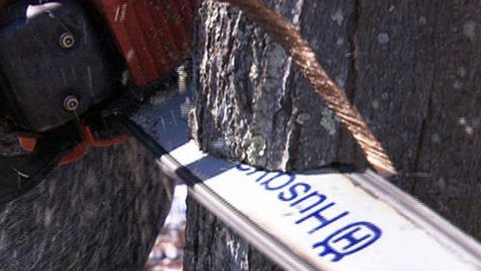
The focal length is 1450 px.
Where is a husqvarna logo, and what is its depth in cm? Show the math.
Location: (317, 214)
Opposite edges: (237, 164), (366, 247)
Size in pixels = sqrt((366 - 237)^2 + (247 - 164)^2) = 153 px
Actual size: about 11.5 cm
Distance = focal length * actual size / size in pixels = 1450 * 11.5 / 153 = 109.0 cm
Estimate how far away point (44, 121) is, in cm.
136.1
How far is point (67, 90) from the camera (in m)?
1.357
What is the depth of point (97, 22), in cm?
137.6
